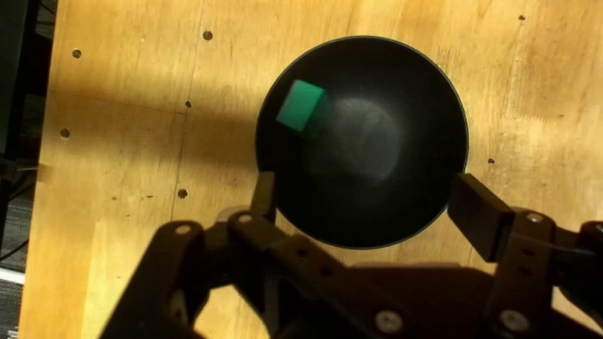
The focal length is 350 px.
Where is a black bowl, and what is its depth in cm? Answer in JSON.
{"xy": [365, 177], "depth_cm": 33.7}
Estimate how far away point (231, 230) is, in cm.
11.1
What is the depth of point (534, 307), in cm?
7.2
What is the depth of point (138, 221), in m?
0.359
